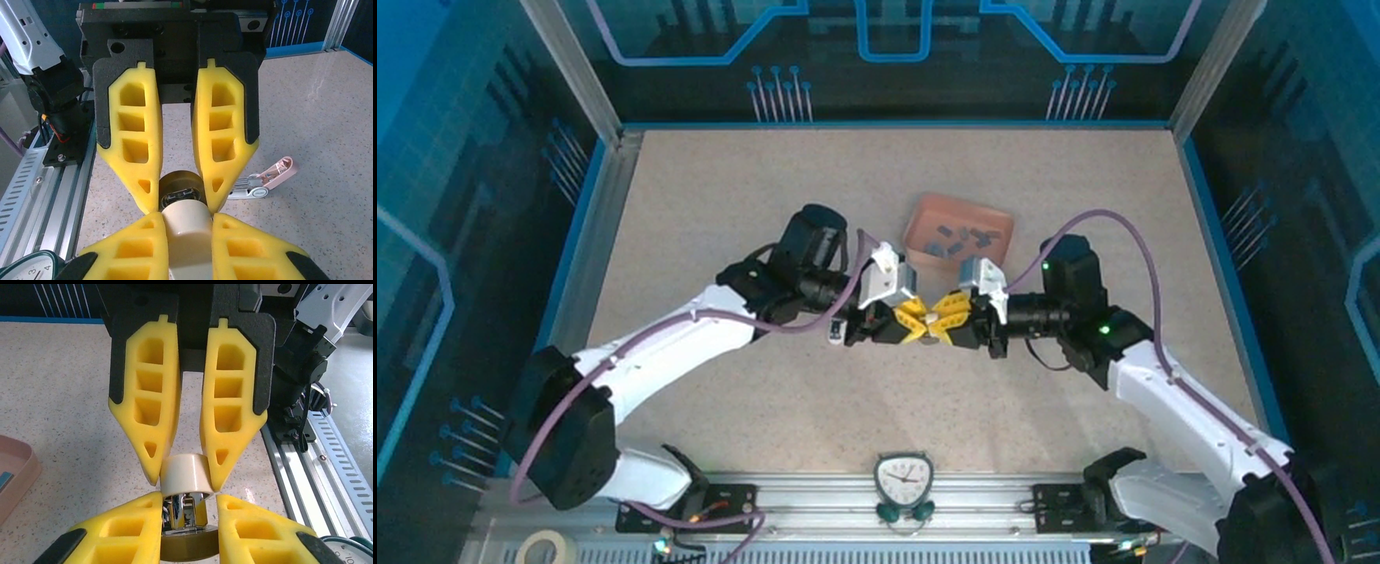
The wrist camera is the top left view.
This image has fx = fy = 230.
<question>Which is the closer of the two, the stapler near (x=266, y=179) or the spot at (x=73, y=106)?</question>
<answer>the stapler near (x=266, y=179)</answer>
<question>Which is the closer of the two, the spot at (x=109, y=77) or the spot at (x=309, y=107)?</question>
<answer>the spot at (x=109, y=77)</answer>
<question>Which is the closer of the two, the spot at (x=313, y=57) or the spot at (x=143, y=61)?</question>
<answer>the spot at (x=143, y=61)</answer>
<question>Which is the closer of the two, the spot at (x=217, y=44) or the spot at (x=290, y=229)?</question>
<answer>the spot at (x=217, y=44)</answer>
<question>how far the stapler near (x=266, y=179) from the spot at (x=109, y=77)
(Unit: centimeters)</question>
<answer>28.8 centimetres</answer>
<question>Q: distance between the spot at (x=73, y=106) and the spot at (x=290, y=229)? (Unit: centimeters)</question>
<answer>41.1 centimetres</answer>
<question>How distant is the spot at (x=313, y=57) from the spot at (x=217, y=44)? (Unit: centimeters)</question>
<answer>69.9 centimetres</answer>
